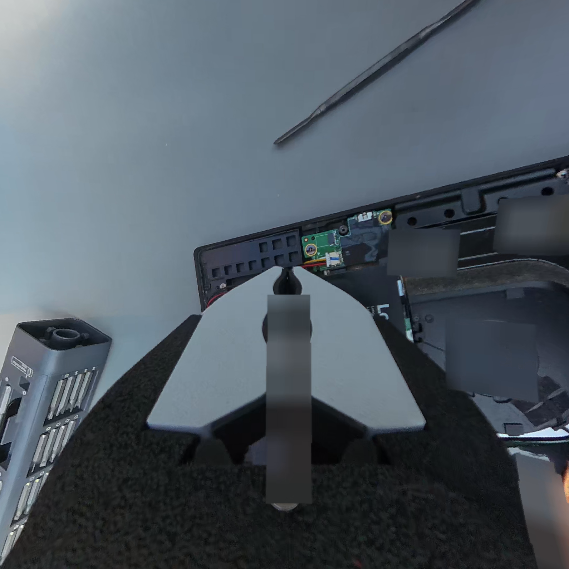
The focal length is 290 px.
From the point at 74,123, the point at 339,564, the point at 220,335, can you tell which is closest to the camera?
the point at 339,564

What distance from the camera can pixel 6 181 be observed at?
0.234m

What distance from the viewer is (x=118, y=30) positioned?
0.203 m

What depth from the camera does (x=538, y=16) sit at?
0.422 feet

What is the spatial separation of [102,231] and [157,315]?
0.074 meters

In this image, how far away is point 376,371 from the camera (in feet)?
0.245

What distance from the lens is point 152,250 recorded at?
0.190 meters

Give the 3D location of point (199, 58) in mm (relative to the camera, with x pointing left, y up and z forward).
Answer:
(52, 138, 183)

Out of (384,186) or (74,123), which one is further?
(74,123)

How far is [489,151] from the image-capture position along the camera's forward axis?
0.133 meters

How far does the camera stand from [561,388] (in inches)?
4.32

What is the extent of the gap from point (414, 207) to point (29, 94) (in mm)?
294

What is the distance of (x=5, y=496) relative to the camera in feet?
0.558

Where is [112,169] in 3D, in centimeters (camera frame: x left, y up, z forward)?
(11.8, 7.8, 20.2)

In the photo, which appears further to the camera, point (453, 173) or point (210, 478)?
point (453, 173)

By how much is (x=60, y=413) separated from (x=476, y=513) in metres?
0.223

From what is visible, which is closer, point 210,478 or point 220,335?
point 210,478

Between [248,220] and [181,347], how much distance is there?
10.3 cm

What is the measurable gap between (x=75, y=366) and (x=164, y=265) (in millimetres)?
80

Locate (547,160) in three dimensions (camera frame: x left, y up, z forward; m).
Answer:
(-0.115, 0.054, 0.126)

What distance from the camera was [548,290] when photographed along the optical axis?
11.2cm

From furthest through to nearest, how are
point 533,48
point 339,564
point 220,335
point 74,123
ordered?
point 74,123 → point 533,48 → point 220,335 → point 339,564
